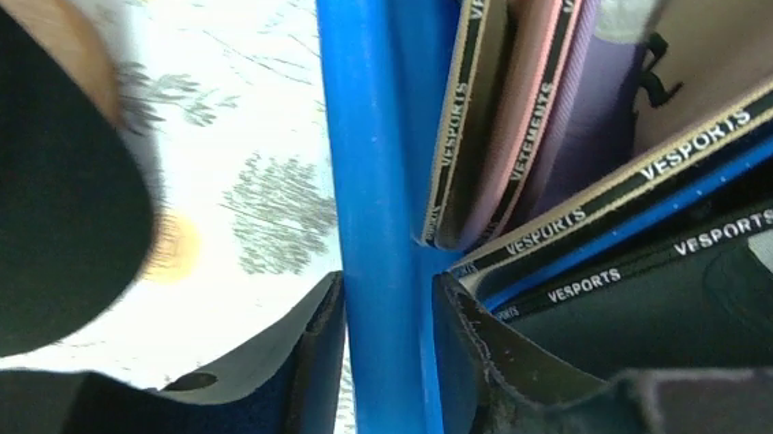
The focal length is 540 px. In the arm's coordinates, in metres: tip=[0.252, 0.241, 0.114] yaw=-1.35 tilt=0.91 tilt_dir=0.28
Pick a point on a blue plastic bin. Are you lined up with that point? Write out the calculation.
Blue plastic bin: at (385, 8)
Where the gripper would land if lowered straight down: (390, 287)
Error right in the picture ≈ 0.001 m
Error up in the picture ≈ 0.073 m
Picture right, in the arm's axes = (cos(yaw), sin(yaw)) = (cos(-1.35), sin(-1.35)) = (0.219, -0.976)
Picture up, in the arm's axes = (-sin(yaw), cos(yaw)) = (0.976, 0.219)
Move = error right × picture right + error up × picture up = 0.001 × (0.219, -0.976) + 0.073 × (0.976, 0.219) = (0.071, 0.015) m
New position = tip + move = (0.252, 0.241) + (0.071, 0.015) = (0.323, 0.256) m
Distance to move = √(0.071² + 0.015²) = 0.073 m
Lined up (within 0.02 m)? 0.073 ≥ 0.02, so no
